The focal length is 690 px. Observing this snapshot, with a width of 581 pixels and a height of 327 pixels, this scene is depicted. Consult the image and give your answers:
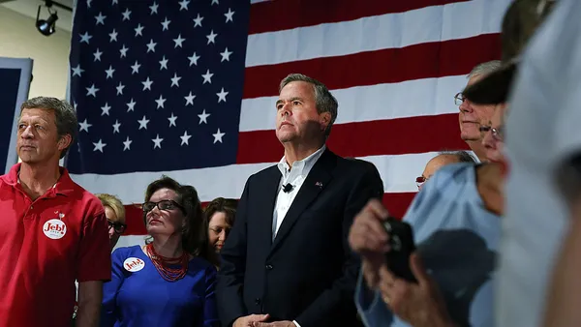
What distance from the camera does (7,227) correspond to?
263cm

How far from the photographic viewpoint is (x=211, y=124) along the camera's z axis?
4.70m

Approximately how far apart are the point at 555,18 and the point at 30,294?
2.46m

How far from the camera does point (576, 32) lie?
43 cm

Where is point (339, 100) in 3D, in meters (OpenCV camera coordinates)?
(0.29, -0.38, 4.13)

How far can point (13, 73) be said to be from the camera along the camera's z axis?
4070 millimetres

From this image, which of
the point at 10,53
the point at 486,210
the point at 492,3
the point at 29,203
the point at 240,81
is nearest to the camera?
the point at 486,210

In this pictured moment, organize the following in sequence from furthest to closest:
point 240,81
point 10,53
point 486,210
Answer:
1. point 10,53
2. point 240,81
3. point 486,210

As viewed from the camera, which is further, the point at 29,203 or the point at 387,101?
the point at 387,101

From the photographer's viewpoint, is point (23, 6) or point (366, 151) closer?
point (366, 151)

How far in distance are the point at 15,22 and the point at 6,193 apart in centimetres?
432

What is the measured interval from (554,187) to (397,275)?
48 centimetres

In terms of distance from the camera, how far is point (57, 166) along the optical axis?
2924mm

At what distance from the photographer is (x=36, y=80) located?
6.70 meters

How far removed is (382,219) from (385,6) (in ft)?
11.4

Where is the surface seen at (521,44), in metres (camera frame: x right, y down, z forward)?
(0.23, -0.12, 0.68)

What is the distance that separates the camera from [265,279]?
2506 millimetres

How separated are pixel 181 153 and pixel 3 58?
4.27ft

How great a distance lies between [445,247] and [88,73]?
4.78 m

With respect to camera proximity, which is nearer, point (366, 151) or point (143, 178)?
point (366, 151)

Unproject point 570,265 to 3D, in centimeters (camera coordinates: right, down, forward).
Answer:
(16, 6, 39)

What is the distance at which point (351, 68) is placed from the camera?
416 cm

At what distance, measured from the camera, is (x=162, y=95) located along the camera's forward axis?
498 cm
